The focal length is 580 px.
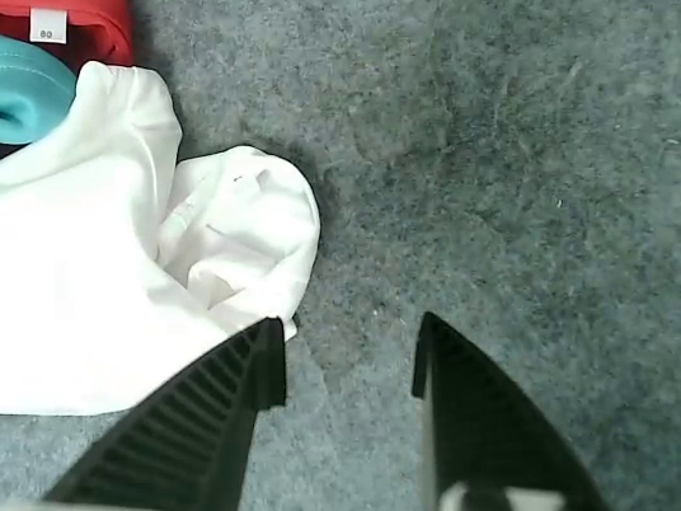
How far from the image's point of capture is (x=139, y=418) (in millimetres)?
98

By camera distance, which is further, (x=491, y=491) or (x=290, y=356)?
(x=290, y=356)

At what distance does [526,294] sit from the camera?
0.719 feet

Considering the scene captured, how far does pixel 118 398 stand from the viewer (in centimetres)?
20.0

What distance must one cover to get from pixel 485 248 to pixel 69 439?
7.64 inches

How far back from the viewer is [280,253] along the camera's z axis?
22.0 cm

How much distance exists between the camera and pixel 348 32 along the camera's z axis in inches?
8.59

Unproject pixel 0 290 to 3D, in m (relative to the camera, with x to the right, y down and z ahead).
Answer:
(-0.120, 0.012, 0.199)

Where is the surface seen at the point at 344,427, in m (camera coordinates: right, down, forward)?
(0.002, 0.068, 0.234)

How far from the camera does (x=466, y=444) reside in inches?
3.69

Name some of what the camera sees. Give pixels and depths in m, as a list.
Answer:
- small white size label (46, 24): 0.215 m

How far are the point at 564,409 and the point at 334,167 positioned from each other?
12.4 cm

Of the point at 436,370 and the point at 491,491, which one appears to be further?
the point at 436,370

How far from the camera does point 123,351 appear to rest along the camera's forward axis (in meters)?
0.197

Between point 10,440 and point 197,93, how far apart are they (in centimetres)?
17.8

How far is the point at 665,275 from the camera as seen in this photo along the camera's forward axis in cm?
21.4

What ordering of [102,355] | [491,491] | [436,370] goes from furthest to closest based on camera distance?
[102,355]
[436,370]
[491,491]

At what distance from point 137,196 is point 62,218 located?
0.026 meters
